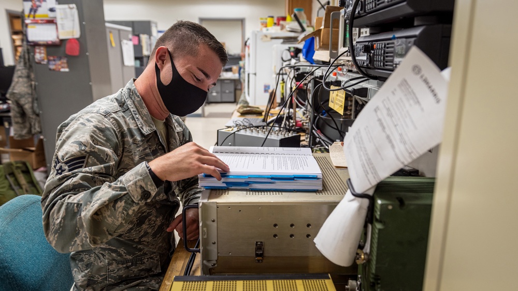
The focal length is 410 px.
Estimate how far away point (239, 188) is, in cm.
76.4
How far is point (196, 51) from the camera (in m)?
1.02
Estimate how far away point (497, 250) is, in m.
0.40
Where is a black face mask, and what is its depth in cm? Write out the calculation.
Position in the image: (180, 93)
Endpoints: (155, 63), (196, 110)
Size in pixels = √((196 − 155)² + (110 − 63)²) = 62 px
Real size ≈ 15.7 cm
Distance from the camera = focal length × real size / size in pixels = 410 × 15.7 / 62 = 103.8 cm
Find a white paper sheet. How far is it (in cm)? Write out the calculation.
Position in the image: (386, 146)
Endpoints: (325, 256), (431, 61)
Size in pixels = √((431 − 325)² + (256 − 61)²) = 222 px
Real size ≈ 27.9 cm
Distance from the camera = focal length × real size / size in pixels = 410 × 27.9 / 222 = 51.5 cm
